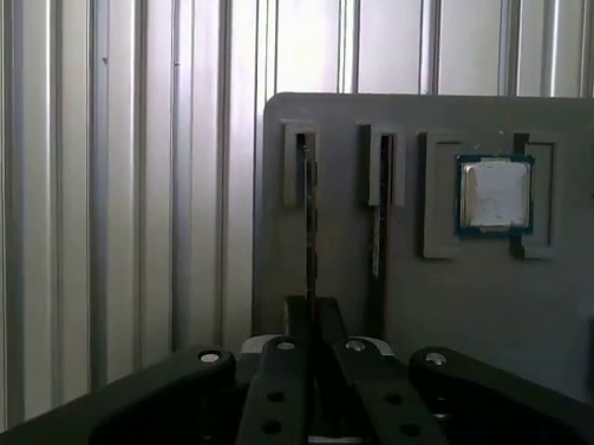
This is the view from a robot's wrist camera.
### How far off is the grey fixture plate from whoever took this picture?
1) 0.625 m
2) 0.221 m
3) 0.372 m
2)

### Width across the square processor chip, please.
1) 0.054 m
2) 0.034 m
2)

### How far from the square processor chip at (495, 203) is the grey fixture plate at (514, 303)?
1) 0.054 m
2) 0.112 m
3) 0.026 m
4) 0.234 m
1)

